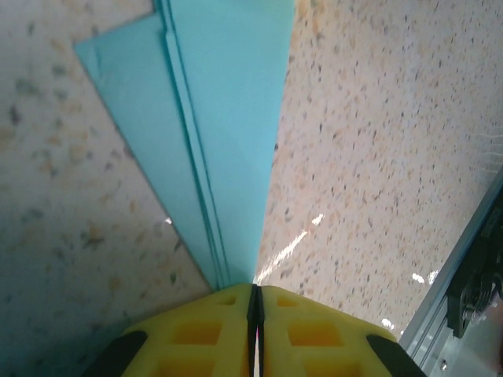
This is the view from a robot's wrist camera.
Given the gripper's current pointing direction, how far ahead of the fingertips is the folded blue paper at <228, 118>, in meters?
0.009 meters
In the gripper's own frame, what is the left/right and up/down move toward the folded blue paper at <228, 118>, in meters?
0.007 meters left, then 0.053 meters up
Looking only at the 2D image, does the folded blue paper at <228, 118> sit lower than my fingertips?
no
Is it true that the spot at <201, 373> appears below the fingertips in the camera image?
yes
